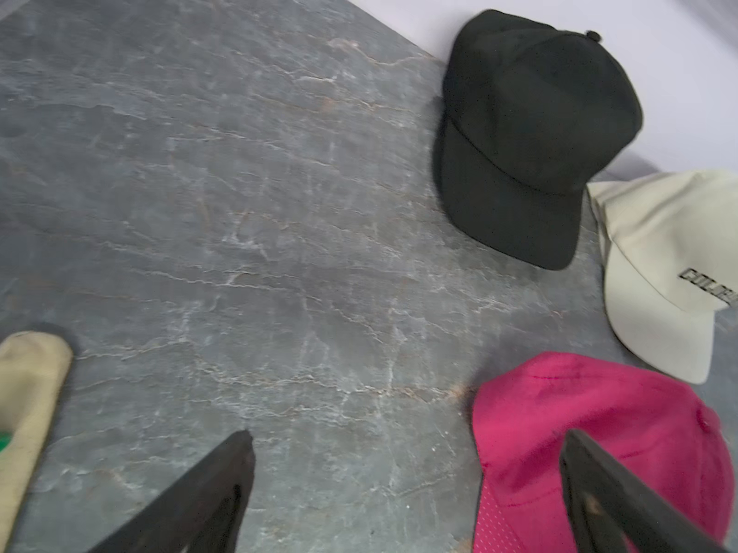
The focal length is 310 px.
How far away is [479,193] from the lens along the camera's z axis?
11.69 inches

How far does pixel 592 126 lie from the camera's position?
0.26 meters

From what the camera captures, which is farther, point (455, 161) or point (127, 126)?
point (455, 161)

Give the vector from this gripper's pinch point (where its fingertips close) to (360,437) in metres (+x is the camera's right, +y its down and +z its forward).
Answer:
(-0.015, 0.059, 0.132)

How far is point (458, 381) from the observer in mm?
261

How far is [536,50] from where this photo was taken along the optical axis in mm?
259

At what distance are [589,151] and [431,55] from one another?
0.758 ft

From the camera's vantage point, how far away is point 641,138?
0.41 meters

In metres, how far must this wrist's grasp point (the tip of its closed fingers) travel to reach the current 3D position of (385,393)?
0.15

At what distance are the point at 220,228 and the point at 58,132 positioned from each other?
11.9cm

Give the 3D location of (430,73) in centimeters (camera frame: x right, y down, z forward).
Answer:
(7.7, -23.6, 37.6)

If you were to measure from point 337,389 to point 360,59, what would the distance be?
326 mm

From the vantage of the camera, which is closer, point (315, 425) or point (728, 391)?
point (315, 425)

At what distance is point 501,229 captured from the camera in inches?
11.41

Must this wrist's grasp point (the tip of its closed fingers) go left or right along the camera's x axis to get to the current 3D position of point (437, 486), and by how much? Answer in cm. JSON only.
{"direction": "right", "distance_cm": 4.2}

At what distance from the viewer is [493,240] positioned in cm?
28.7

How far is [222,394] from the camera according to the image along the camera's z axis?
0.21 meters

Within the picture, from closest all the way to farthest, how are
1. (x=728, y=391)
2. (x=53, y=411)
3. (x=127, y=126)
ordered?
(x=53, y=411)
(x=127, y=126)
(x=728, y=391)

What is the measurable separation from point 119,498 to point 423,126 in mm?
372

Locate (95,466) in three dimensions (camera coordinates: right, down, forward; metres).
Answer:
(-0.149, 0.098, 0.188)

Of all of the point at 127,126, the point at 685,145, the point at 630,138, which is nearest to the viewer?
the point at 127,126

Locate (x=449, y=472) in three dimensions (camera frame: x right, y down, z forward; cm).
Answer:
(6.3, 14.2, 23.6)

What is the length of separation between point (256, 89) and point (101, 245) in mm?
175

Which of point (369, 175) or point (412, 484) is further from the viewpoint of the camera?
point (369, 175)

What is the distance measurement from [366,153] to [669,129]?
17.14 inches

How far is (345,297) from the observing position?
0.26 m

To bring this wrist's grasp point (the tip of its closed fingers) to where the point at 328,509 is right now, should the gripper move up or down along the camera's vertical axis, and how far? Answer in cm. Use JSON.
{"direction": "down", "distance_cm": 9.4}
